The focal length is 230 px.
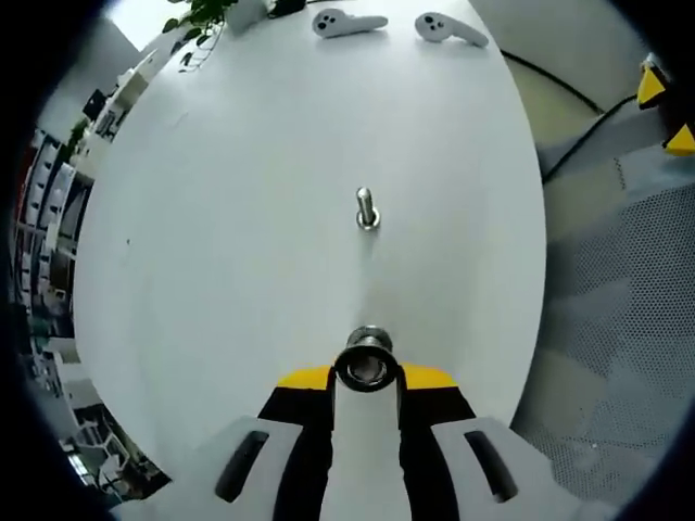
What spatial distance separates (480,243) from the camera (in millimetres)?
192

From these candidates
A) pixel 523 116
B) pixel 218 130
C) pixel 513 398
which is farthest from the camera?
pixel 218 130

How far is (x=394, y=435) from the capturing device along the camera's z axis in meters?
0.175

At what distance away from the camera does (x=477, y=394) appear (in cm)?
17.4

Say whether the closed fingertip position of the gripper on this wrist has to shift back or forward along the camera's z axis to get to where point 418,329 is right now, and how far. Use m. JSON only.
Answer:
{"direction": "forward", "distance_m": 0.063}

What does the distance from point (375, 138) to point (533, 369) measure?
299mm

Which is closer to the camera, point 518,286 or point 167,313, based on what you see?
point 518,286

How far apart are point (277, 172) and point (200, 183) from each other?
0.396 ft

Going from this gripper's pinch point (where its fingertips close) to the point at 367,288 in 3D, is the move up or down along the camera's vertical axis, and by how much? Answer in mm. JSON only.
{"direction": "up", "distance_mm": 30}

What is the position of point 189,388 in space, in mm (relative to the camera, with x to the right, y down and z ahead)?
(-218, 157, 198)

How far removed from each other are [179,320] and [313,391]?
24.1cm

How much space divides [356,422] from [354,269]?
0.146m

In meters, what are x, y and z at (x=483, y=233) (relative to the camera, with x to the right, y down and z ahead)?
(0.114, -0.028, 0.192)

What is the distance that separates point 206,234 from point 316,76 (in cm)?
25.9

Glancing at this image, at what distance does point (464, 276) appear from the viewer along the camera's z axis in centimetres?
18.9

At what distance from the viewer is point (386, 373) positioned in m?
0.121

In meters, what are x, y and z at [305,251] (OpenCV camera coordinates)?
(-0.051, -0.012, 0.205)

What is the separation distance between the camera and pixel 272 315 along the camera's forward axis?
200 millimetres

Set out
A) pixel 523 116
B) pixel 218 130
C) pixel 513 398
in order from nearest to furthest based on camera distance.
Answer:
pixel 513 398 → pixel 523 116 → pixel 218 130

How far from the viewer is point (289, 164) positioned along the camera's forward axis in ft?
0.720

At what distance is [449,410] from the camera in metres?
0.063

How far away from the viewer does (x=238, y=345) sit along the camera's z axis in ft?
0.653

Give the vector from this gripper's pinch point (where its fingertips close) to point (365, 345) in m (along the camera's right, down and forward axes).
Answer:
(0.005, -0.003, 0.003)

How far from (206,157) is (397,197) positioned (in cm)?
26.1

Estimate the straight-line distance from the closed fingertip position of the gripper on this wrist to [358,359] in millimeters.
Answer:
6

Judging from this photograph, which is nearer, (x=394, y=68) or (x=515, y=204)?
(x=515, y=204)

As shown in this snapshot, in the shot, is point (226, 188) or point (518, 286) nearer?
point (518, 286)
